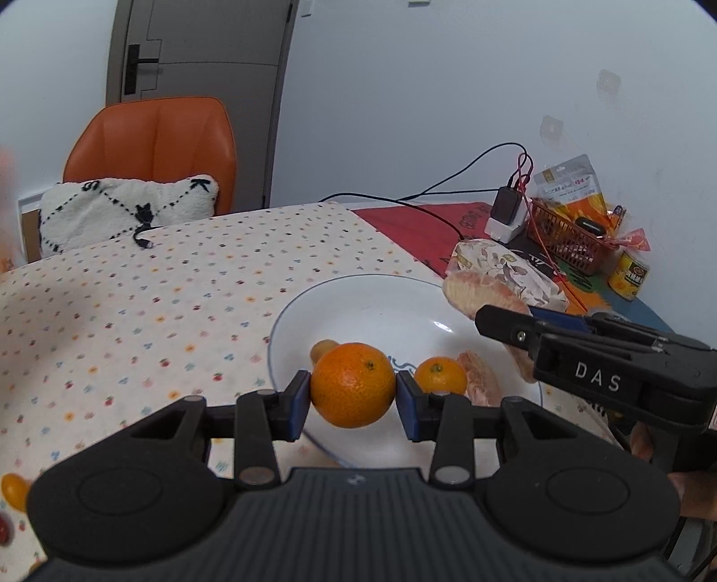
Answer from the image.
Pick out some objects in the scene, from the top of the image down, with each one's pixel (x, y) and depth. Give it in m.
orange leather chair: [172, 139]; 0.679 m
orange snack pouch: [571, 188]; 0.592 m
brown woven basket: [581, 250]; 0.553 m
yellow tin can: [630, 271]; 0.501 m
white plate: [411, 321]; 0.305 m

